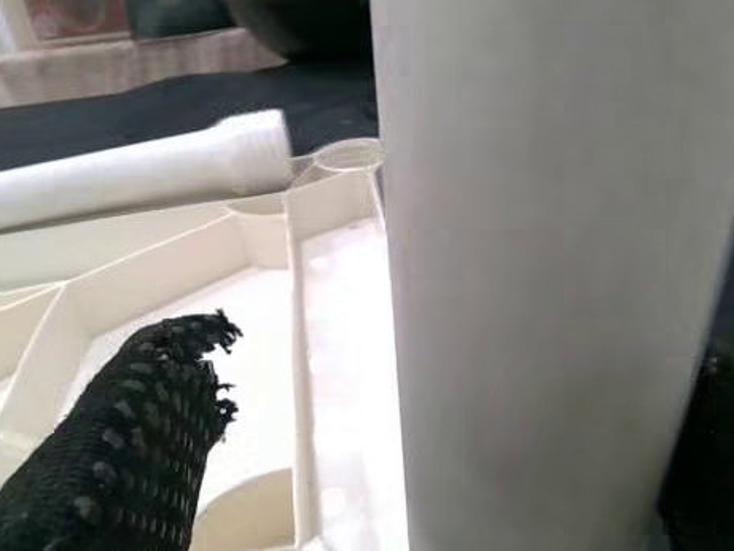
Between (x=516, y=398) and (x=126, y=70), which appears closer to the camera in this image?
(x=516, y=398)

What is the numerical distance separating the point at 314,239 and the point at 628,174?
28.0cm

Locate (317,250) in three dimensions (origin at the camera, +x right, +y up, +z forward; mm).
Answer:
(-25, 12, 320)

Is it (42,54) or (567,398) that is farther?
(42,54)

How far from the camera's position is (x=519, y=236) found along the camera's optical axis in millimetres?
57

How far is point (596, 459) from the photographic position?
0.066 meters

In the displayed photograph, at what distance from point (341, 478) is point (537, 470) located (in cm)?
13.8

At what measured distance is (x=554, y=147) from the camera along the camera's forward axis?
0.054 metres

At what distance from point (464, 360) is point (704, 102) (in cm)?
3.1

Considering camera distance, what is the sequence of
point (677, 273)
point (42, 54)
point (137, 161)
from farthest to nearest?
point (42, 54) > point (137, 161) > point (677, 273)

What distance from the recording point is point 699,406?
0.076 metres

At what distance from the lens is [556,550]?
7.2 centimetres

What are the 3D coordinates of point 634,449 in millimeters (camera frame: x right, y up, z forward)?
(28, -18, 67)

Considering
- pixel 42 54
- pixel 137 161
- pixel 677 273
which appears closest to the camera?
pixel 677 273

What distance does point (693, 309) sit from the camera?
6.2cm

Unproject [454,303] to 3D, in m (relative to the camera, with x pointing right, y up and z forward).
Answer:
(0.008, -0.003, 0.063)

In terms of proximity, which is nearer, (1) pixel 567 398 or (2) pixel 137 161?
(1) pixel 567 398

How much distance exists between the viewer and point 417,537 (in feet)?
0.268

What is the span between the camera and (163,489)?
7.1cm

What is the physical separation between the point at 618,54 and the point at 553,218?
0.014 metres

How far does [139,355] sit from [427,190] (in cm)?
4.3

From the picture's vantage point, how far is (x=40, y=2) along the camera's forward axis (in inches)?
37.49

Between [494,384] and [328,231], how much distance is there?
274mm
